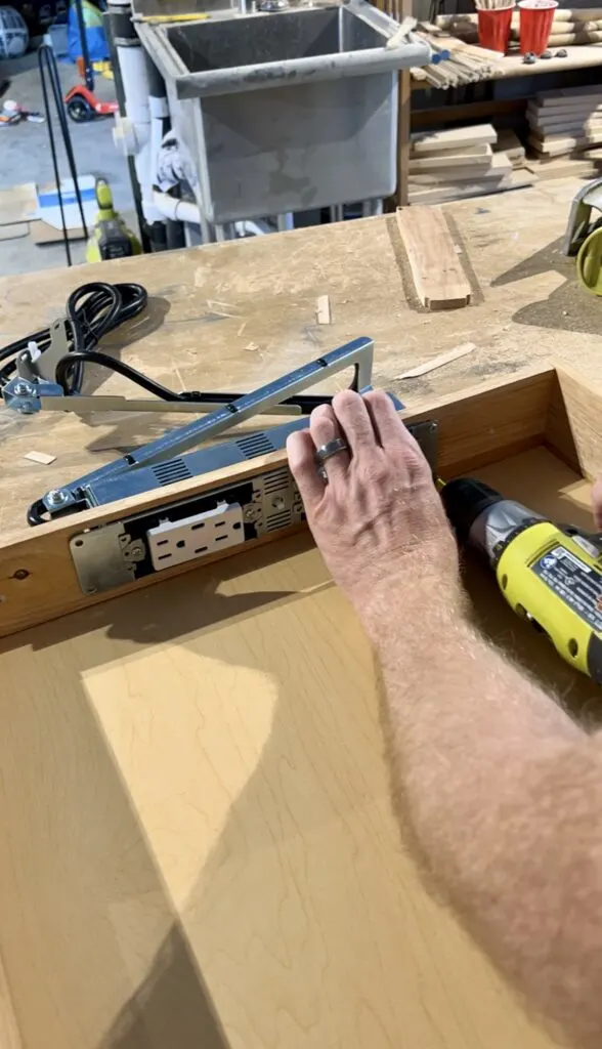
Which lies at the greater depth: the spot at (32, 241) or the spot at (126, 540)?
the spot at (32, 241)

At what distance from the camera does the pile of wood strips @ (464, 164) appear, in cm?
approx. 282 cm

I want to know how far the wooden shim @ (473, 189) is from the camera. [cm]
approx. 286 cm

